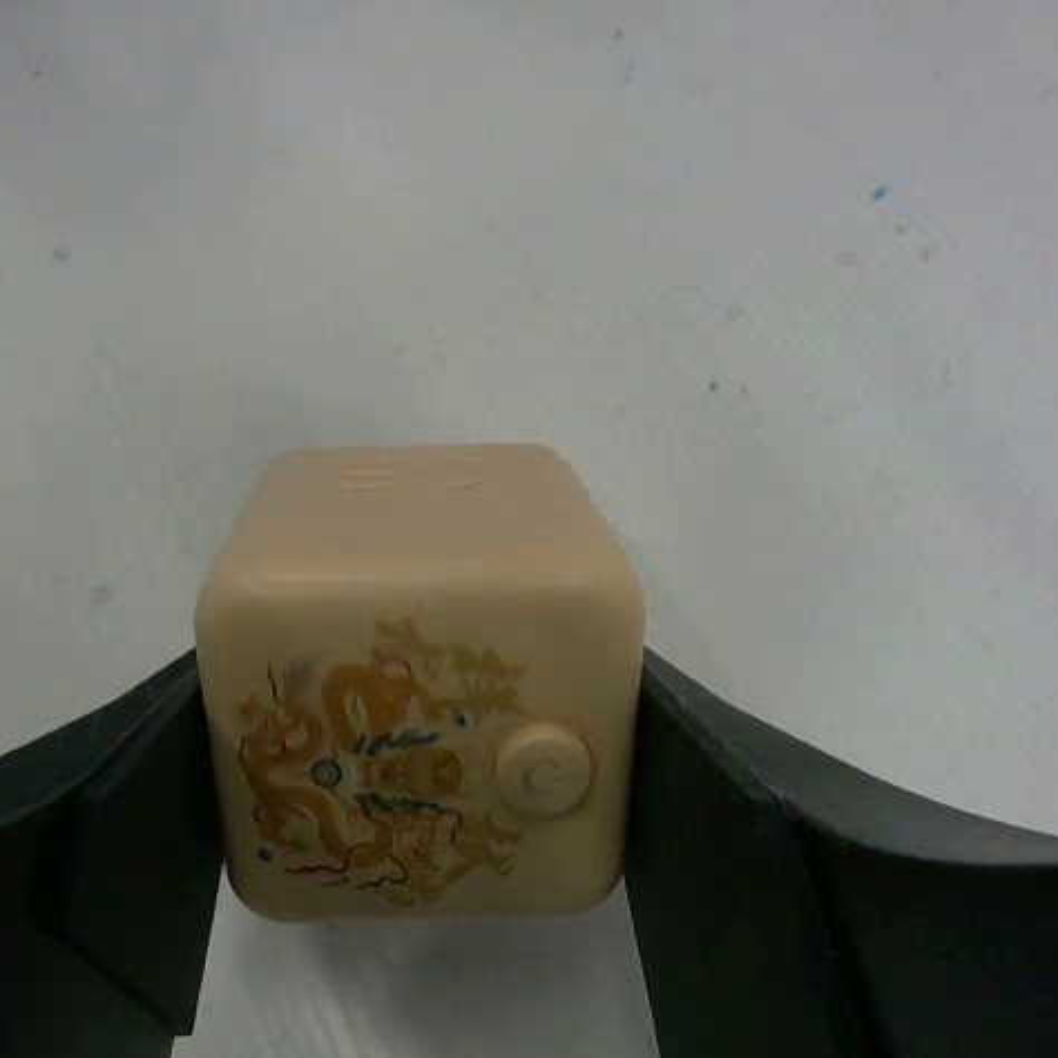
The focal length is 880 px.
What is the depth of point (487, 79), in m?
0.224
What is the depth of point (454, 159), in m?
0.218
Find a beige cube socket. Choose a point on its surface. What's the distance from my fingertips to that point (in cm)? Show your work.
Where the fingertips would meet: at (420, 655), depth ~ 14.9 cm
Beige cube socket: at (422, 612), depth ~ 10.2 cm
Forward = object depth - fingertip depth = 10.2 - 14.9 = -4.7 cm
Right of the fingertips ~ 0.1 cm
Down from the fingertips ~ -1.1 cm
Total distance = sqrt(forward**2 + right**2 + down**2) = sqrt((-4.7)**2 + 0.1**2 + (-1.1)**2) = 4.8 cm
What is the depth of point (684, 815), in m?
0.099
